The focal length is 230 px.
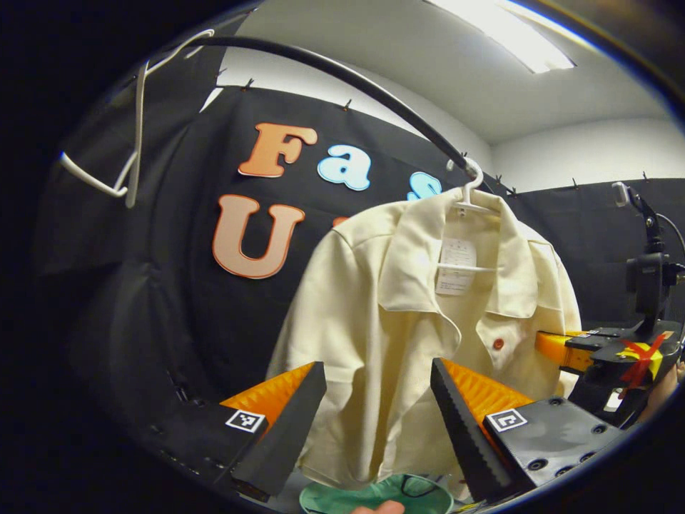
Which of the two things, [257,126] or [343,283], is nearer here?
[343,283]

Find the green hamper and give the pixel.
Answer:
(379,496)

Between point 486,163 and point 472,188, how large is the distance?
2295mm

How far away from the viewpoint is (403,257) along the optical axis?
0.252 m

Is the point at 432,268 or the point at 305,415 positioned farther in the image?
the point at 432,268

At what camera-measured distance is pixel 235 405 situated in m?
0.079

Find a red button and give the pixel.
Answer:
[498,344]

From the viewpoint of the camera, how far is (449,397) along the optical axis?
0.085m

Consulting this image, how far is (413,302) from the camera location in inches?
9.33

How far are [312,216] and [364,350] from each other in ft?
2.206

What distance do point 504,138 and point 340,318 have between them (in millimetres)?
2883

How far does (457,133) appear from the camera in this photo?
5.576 feet

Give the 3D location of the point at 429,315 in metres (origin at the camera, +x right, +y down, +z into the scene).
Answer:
(0.099, 0.077, 0.243)

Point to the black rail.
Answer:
(350,78)

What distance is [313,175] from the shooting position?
851 mm

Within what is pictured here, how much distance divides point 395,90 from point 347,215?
5.262ft

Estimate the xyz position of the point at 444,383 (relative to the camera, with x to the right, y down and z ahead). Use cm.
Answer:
(5.4, 8.0, 10.0)

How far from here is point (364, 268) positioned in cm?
26.8

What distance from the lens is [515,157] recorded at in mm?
1709

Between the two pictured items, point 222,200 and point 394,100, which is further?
point 222,200

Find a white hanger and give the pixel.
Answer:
[468,187]
